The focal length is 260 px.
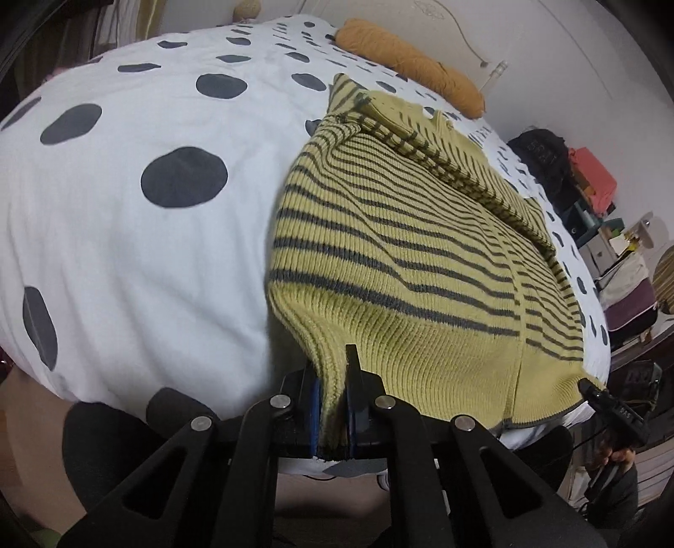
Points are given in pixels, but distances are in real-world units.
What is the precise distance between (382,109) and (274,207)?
229 mm

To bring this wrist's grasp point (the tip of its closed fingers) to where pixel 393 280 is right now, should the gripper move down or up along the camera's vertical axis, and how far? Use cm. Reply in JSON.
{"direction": "up", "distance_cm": 3.6}

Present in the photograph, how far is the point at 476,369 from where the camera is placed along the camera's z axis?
169mm

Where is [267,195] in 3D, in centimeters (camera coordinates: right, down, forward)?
(-4.5, -5.9, 16.5)

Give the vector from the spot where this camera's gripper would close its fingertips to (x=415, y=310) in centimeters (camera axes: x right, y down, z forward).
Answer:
(4.5, -2.0, 0.6)

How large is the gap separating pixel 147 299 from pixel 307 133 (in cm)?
20.7

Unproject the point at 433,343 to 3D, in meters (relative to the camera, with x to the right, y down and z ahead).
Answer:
(0.057, 0.035, 0.138)

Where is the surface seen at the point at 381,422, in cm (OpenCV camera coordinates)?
(1.4, 4.0, 6.6)

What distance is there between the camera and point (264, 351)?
12.3 centimetres

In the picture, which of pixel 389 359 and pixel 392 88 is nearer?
pixel 389 359

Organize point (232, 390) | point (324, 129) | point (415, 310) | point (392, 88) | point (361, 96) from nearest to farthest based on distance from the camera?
1. point (232, 390)
2. point (415, 310)
3. point (324, 129)
4. point (361, 96)
5. point (392, 88)

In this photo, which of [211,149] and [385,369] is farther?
[211,149]

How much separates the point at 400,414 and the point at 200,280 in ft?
0.37

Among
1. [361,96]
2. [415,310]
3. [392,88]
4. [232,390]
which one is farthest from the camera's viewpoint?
[392,88]

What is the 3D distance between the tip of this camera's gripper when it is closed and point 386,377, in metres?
0.03

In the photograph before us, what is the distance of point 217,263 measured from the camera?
13.2 cm

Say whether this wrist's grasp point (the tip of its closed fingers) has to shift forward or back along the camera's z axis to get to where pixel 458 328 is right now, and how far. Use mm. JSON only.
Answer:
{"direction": "forward", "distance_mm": 37}

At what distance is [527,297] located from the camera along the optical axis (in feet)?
0.79

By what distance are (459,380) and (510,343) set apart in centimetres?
9.5

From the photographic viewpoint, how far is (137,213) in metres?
0.12

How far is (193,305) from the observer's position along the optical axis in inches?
4.60

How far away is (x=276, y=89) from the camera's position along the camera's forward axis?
256 mm

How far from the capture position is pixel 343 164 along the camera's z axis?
0.21 metres

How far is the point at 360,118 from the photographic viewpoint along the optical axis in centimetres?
26.3

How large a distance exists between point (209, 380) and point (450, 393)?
5.66 inches

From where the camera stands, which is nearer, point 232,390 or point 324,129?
point 232,390

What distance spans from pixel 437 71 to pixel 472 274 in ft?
4.24
